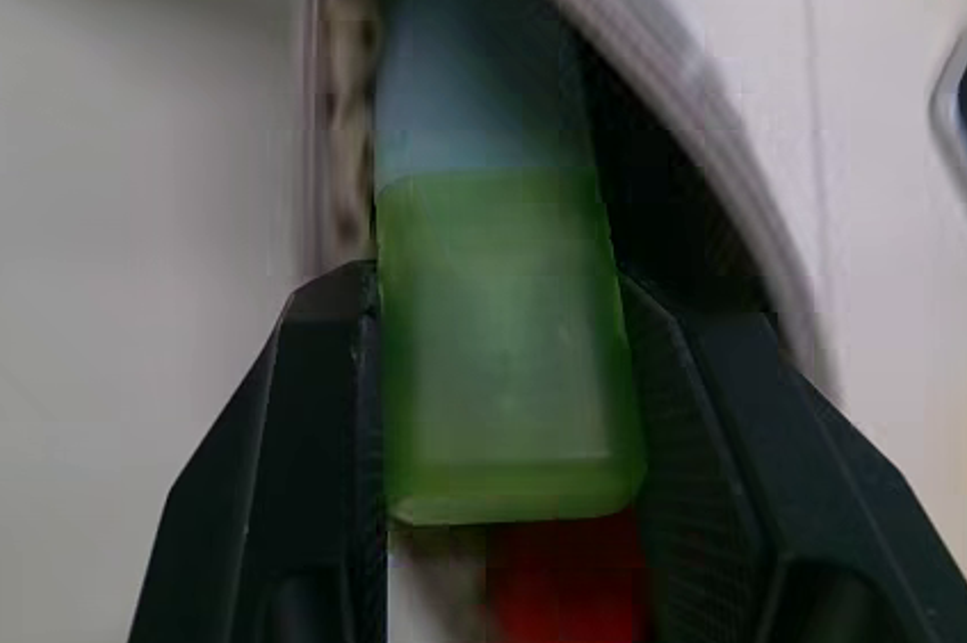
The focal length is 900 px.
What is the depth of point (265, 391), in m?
0.072
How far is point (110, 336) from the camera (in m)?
0.141
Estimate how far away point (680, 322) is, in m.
0.078
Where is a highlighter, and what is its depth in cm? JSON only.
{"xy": [502, 308], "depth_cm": 8.9}
